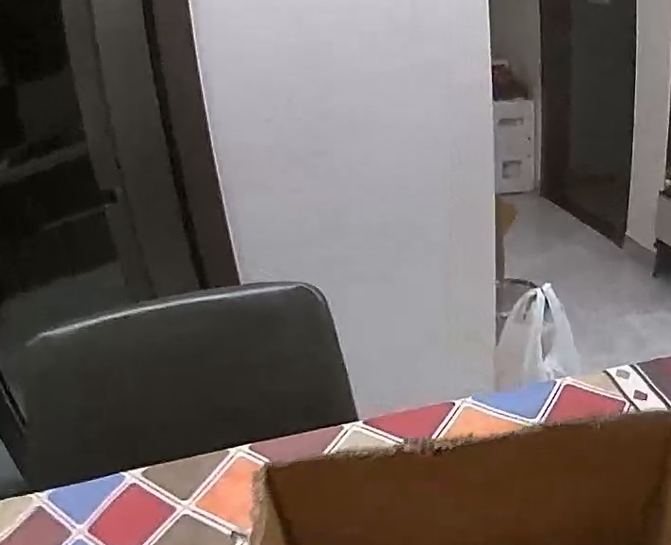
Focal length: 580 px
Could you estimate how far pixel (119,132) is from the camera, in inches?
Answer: It's roughly 52.5 in from the lens.
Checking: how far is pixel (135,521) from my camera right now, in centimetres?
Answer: About 45.2 cm from the camera.
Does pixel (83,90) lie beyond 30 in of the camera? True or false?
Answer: true
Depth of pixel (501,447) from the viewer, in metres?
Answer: Around 0.274 m.
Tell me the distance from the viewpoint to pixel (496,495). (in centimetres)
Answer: It's about 28.5 cm away.
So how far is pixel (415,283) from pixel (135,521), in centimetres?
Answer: It's about 99.1 cm.
